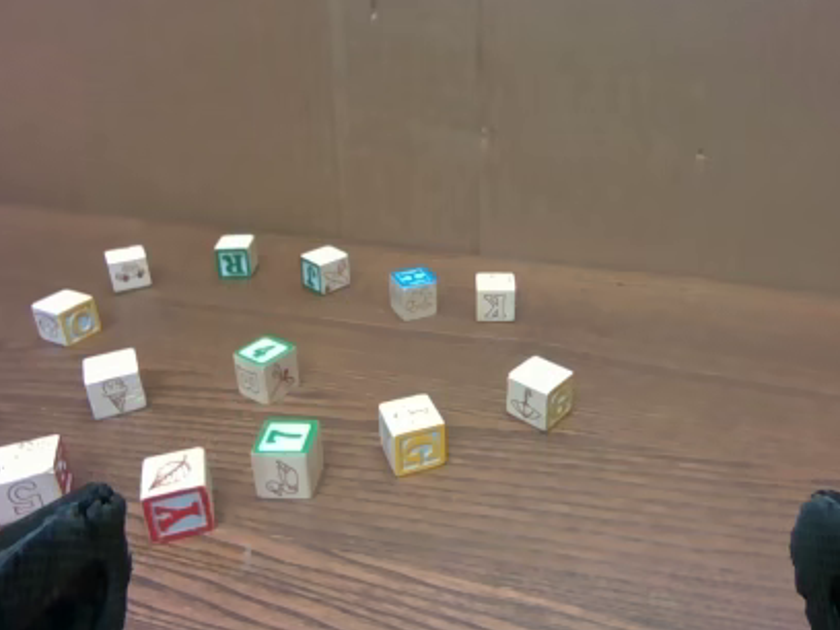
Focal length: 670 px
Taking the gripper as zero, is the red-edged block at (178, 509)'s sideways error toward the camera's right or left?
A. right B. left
B
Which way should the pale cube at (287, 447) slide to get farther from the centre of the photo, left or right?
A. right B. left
B
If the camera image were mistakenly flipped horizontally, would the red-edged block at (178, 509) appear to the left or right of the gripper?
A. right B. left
A
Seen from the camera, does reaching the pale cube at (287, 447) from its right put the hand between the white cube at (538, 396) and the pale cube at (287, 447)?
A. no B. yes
B
